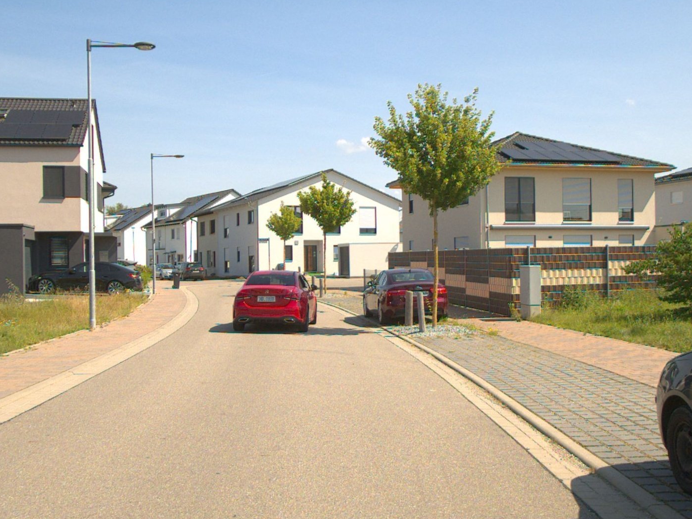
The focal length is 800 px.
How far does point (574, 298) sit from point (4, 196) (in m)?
25.0

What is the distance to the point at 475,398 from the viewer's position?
976 centimetres

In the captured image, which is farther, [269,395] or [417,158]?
[417,158]

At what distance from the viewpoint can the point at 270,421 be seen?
26.1 feet

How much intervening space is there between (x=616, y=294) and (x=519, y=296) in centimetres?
290

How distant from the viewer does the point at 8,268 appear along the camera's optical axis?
3258cm

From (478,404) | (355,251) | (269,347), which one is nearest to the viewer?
(478,404)

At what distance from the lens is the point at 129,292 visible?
30.0 m

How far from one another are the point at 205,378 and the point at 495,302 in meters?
14.2

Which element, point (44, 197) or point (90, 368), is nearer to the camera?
point (90, 368)

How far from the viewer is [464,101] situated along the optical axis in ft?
63.1

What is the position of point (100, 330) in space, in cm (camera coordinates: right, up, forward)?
(-572, -157, 1852)

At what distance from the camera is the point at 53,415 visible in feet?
25.4

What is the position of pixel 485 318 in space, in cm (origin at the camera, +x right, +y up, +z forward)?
(382, -153, 2207)

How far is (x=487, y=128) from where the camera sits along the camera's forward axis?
18.8 metres

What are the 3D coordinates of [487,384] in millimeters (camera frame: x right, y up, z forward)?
(1844, -1557, 10552)

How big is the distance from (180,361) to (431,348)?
193 inches

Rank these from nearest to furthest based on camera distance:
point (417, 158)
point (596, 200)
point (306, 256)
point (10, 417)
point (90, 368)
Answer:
point (10, 417) < point (90, 368) < point (417, 158) < point (596, 200) < point (306, 256)

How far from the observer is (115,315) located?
899 inches

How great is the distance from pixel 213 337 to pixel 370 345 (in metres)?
3.54

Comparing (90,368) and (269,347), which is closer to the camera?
(90,368)

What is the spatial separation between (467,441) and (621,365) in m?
5.58

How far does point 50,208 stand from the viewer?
116ft
